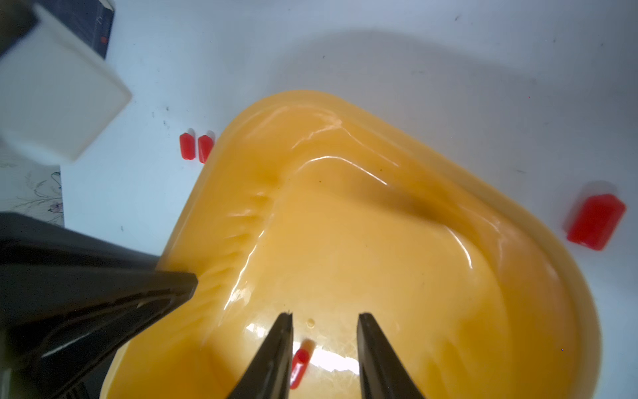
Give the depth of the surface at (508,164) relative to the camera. 11.7 cm
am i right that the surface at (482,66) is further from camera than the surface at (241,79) Nope
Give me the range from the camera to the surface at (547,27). 10.3 cm
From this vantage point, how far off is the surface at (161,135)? 23.8 cm
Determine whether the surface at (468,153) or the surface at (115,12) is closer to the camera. The surface at (468,153)
